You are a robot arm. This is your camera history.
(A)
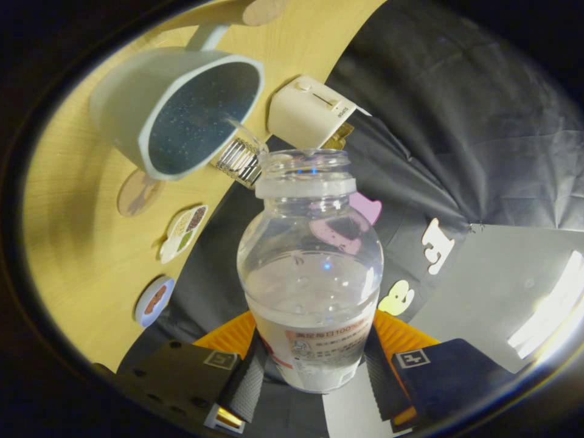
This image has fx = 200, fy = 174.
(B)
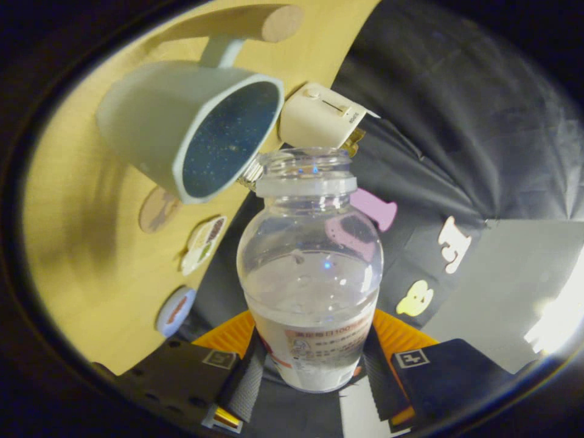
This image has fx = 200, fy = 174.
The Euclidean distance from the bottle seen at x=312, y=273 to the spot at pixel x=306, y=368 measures 7.3 cm.
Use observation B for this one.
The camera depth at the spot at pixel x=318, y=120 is 35.2 cm.
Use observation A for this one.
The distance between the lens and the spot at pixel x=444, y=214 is 100.8 cm.
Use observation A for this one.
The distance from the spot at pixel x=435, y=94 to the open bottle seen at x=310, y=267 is 90.5 cm.
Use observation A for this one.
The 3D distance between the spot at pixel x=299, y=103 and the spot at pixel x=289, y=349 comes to 41.8 cm.
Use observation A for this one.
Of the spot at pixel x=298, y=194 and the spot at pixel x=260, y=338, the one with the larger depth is the spot at pixel x=260, y=338.
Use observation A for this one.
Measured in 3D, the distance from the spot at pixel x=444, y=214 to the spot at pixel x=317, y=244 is 133.7 cm.
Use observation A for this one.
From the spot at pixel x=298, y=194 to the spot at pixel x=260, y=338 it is 9.6 cm.
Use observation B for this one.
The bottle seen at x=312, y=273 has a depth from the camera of 7.1 cm.
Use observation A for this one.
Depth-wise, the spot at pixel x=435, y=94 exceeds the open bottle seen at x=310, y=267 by 40.6 cm.
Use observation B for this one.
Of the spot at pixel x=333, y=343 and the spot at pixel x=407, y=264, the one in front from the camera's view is the spot at pixel x=333, y=343.
